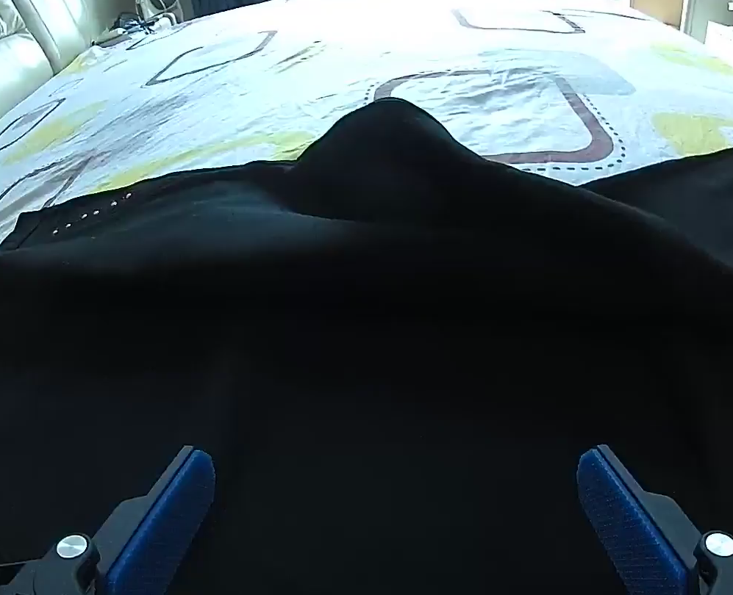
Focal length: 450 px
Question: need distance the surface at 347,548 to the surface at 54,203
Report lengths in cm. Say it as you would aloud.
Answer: Forty-six centimetres.

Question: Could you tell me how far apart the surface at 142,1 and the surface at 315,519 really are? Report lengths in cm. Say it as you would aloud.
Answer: Two hundred seventy-eight centimetres.

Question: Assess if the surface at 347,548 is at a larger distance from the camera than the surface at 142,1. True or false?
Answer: False.

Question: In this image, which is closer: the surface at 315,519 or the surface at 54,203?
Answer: The surface at 315,519.

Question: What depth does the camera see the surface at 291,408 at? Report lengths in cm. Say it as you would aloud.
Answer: Nineteen centimetres.

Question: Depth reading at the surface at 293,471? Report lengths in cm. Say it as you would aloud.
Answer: Seventeen centimetres.

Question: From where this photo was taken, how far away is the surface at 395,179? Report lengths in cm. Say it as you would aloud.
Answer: Twenty-two centimetres.

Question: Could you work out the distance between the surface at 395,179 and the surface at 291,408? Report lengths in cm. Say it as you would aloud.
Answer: Twelve centimetres.

